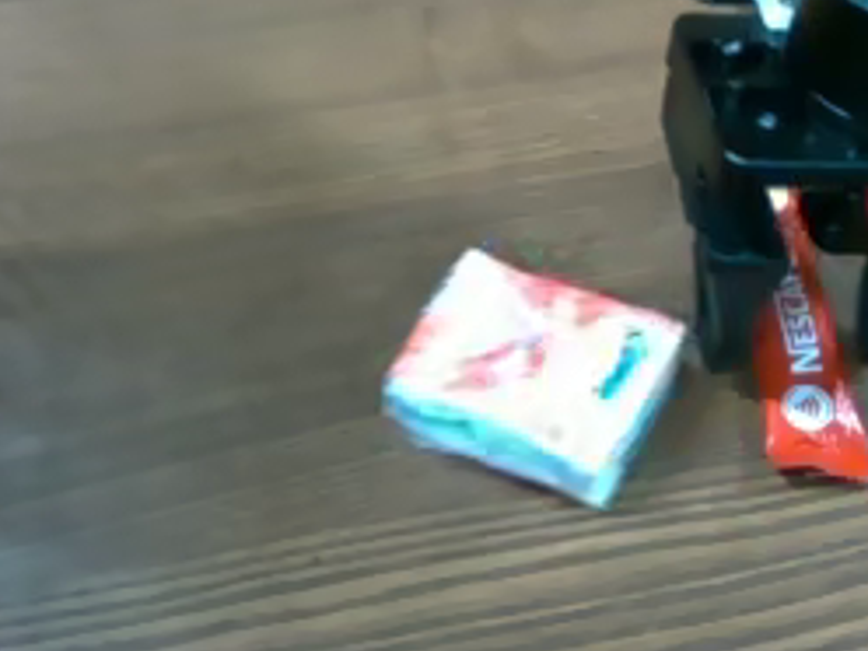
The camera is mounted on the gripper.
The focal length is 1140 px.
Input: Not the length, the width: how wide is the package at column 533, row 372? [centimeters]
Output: 7.2 centimeters
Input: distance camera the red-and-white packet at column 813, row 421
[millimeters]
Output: 330 millimeters
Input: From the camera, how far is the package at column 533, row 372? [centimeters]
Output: 31.4 centimeters
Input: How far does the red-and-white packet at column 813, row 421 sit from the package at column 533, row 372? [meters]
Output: 0.083 meters
